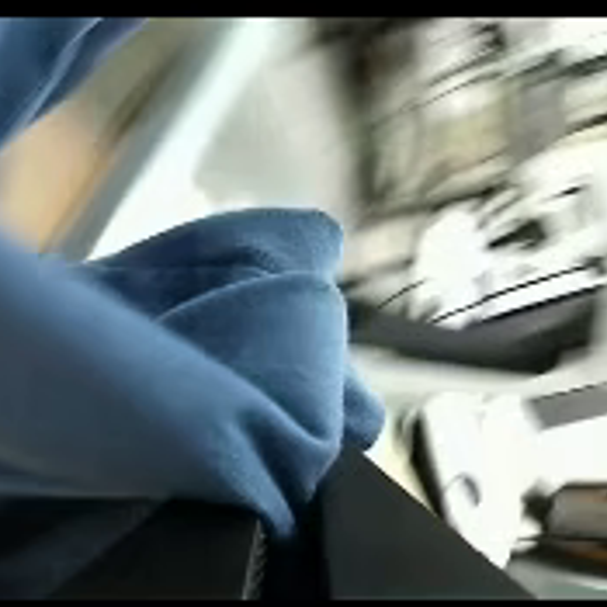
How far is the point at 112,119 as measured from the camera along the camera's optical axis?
2.443 ft

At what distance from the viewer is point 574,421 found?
6.690ft

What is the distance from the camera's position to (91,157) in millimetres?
714

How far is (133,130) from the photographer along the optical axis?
2.544ft

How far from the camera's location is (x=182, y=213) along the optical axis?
820 mm

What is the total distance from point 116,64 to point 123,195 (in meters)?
0.123

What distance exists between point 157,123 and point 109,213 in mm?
131

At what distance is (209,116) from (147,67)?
0.325 feet

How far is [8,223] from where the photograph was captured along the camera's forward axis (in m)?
0.610

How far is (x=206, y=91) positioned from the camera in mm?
875

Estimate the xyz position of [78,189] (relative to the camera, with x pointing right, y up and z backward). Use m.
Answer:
(-0.187, 0.095, -0.692)

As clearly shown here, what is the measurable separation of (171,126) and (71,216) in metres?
0.179

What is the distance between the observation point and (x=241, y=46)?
3.156ft

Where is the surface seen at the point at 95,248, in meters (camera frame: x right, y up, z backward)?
(-0.173, 0.046, -0.691)

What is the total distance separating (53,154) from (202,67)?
10.77 inches

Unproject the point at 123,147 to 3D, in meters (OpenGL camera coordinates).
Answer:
(-0.164, 0.142, -0.758)

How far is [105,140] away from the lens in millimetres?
733

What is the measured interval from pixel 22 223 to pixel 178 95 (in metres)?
0.279
